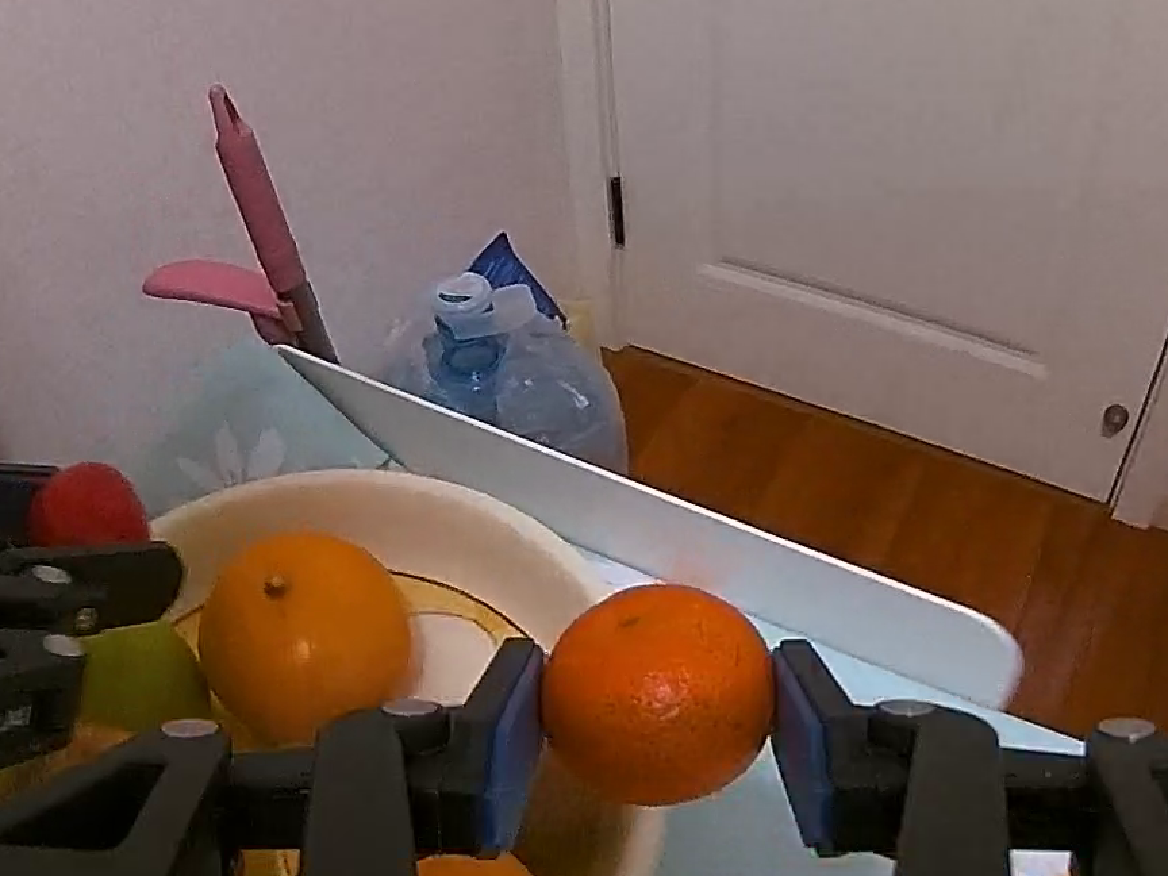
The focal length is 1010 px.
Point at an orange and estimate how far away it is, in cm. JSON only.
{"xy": [654, 695], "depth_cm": 12.3}
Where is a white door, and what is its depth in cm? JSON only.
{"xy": [921, 0], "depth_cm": 101.4}
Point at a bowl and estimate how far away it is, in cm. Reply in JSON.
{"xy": [500, 541], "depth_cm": 29.9}
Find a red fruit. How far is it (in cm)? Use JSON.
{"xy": [85, 502], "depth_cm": 20.0}
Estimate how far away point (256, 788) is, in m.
0.087
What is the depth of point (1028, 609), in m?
1.226
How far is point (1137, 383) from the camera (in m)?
1.176
